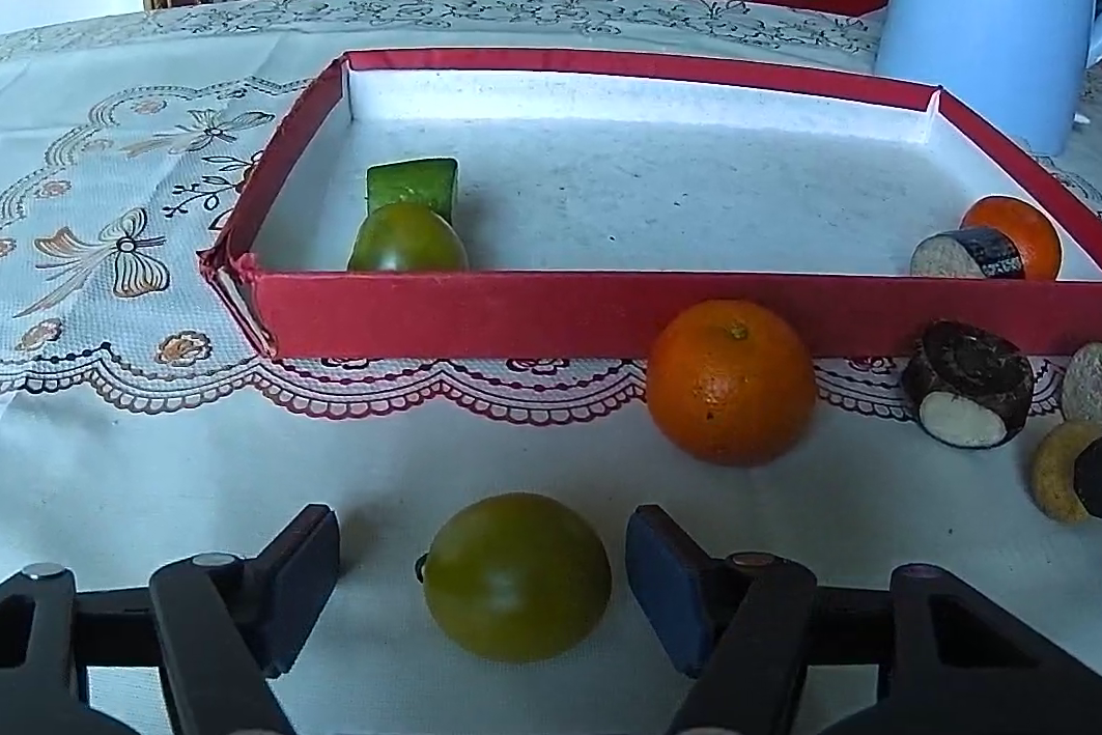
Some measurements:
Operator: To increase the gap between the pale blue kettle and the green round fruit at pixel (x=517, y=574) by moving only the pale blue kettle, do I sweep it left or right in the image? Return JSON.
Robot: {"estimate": "right"}
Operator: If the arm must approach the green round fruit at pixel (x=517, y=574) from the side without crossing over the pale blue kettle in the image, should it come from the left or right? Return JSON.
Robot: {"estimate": "left"}
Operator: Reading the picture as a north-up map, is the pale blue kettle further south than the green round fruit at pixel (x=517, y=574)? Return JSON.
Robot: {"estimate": "no"}
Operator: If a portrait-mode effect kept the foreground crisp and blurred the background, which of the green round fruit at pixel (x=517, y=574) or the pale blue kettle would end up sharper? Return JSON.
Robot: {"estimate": "the green round fruit"}
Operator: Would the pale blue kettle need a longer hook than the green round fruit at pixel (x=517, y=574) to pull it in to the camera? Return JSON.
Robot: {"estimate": "yes"}
